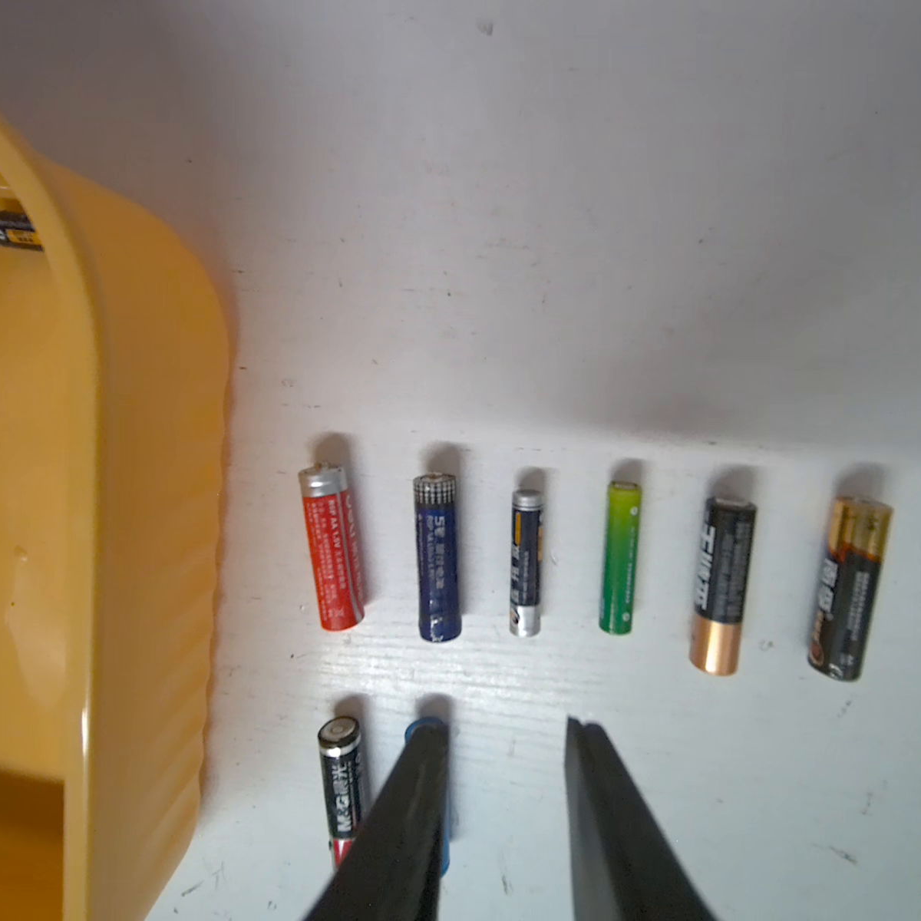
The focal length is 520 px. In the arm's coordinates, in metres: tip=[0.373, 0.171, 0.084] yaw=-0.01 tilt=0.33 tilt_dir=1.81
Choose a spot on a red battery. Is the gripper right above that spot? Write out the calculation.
Red battery: pixel (323, 481)
Going straight down, the gripper lands at: (518, 606)
Offset right in the picture: about -0.057 m
Offset up in the picture: about 0.034 m
Picture right, in the arm's axes = (cos(yaw), sin(yaw)) = (cos(-0.01), sin(-0.01)) = (1.000, -0.010)
Picture up, in the arm's axes = (-sin(yaw), cos(yaw)) = (0.010, 1.000)
Move = offset right * picture right + offset up * picture up = -0.057 * (1.000, -0.010) + 0.034 * (0.010, 1.000) = (-0.057, 0.035) m
Target = tip + move = (0.373, 0.171) + (-0.057, 0.035) = (0.316, 0.206) m
Distance to move = sqrt((-0.057)^2 + 0.035^2) = 0.067 m
Lined up (within 0.02 m)? 0.067 >= 0.02, so no
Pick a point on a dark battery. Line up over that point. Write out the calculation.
Dark battery: pixel (860, 516)
Going straight down, the gripper lands at: (518, 606)
Offset right in the picture: about 0.094 m
Offset up in the picture: about 0.029 m
Picture right, in the arm's axes = (cos(yaw), sin(yaw)) = (cos(-0.01), sin(-0.01)) = (1.000, -0.010)
Picture up, in the arm's axes = (-sin(yaw), cos(yaw)) = (0.010, 1.000)
Move = offset right * picture right + offset up * picture up = 0.094 * (1.000, -0.010) + 0.029 * (0.010, 1.000) = (0.094, 0.028) m
Target = tip + move = (0.373, 0.171) + (0.094, 0.028) = (0.467, 0.199) m
Distance to move = sqrt(0.094^2 + 0.028^2) = 0.098 m
Already lined up (within 0.02 m)? 0.098 >= 0.02, so no
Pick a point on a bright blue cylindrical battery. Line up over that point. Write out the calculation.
Bright blue cylindrical battery: pixel (435, 487)
Going straight down, the gripper lands at: (518, 606)
Offset right in the picture: about -0.024 m
Offset up in the picture: about 0.034 m
Picture right, in the arm's axes = (cos(yaw), sin(yaw)) = (cos(-0.01), sin(-0.01)) = (1.000, -0.010)
Picture up, in the arm's axes = (-sin(yaw), cos(yaw)) = (0.010, 1.000)
Move = offset right * picture right + offset up * picture up = -0.024 * (1.000, -0.010) + 0.034 * (0.010, 1.000) = (-0.024, 0.034) m
Target = tip + move = (0.373, 0.171) + (-0.024, 0.034) = (0.349, 0.205) m
Distance to move = sqrt((-0.024)^2 + 0.034^2) = 0.042 m
Already lined up (within 0.02 m)? 0.042 >= 0.02, so no
